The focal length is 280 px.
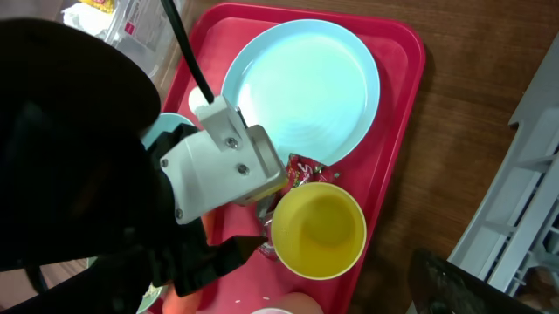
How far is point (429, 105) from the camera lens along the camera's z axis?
0.970 feet

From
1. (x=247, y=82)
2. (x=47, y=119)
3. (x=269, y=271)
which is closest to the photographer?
(x=47, y=119)

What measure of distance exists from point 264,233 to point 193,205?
0.131 m

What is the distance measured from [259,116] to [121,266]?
0.280m

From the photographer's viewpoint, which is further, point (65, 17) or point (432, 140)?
point (65, 17)

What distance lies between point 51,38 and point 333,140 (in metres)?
0.256

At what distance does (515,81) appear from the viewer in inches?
10.85

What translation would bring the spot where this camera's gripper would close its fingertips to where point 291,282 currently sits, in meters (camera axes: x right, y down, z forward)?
(0.016, 0.100, 0.209)

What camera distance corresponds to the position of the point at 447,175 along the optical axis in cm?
28.0

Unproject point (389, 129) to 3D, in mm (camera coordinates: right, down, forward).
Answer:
(119, -28, 299)

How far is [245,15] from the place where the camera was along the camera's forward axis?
0.378 m

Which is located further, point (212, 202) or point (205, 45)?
point (205, 45)

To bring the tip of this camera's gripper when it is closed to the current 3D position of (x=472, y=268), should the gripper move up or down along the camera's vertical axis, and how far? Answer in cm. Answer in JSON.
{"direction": "down", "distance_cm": 4.9}

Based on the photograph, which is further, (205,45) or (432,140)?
(205,45)

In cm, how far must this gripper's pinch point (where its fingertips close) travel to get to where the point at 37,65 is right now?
10.5

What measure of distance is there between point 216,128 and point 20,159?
9.1cm

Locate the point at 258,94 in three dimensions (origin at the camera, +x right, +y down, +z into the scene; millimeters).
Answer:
(-23, -77, 351)

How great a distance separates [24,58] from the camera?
0.307ft

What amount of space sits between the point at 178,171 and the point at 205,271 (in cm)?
7.3

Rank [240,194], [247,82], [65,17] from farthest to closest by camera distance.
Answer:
[65,17] > [247,82] > [240,194]

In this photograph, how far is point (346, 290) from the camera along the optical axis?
0.270 meters

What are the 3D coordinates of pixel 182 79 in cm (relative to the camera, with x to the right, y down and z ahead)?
(-12.9, -10.6, 39.0)

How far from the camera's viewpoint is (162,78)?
1.358 feet

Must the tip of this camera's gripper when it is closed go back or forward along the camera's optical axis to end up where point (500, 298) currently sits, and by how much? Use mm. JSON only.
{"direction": "back", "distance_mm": 34}

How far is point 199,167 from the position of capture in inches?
7.33

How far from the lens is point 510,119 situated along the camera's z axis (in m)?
0.269

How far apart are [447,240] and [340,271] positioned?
4.99 inches
